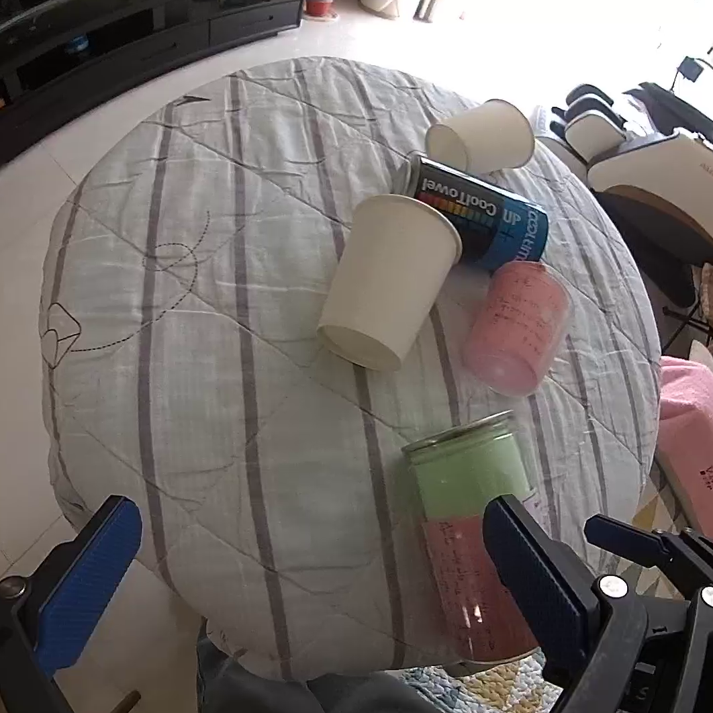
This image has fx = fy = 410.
Query: Approaching the pink cup near x=513, y=339 to sweep it apart from the white paper cup near x=402, y=248: come at it from the left or right, in camera terms?
Result: left
Query: If the robot pushed the pink cup near x=513, y=339 sideways toward the white paper cup near x=402, y=248, would it push to the left or right, as seen by the camera?
Result: left
